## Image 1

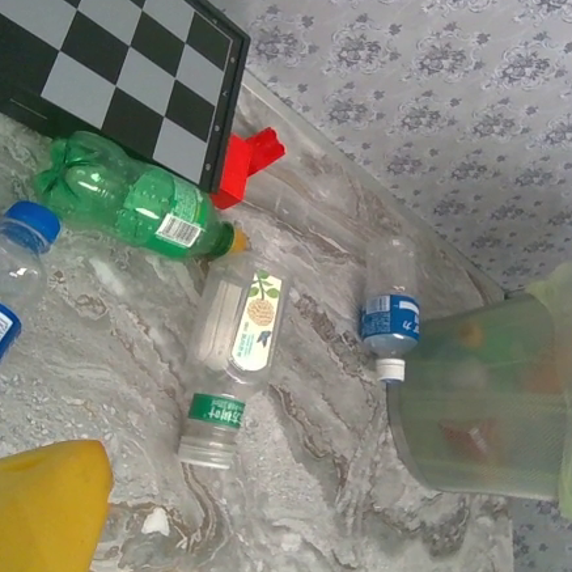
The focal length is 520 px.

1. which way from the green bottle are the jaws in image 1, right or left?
right
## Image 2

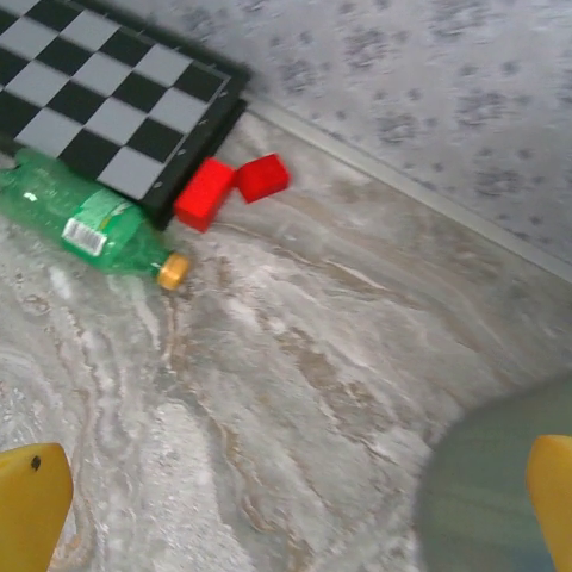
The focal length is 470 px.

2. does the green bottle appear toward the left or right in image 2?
left
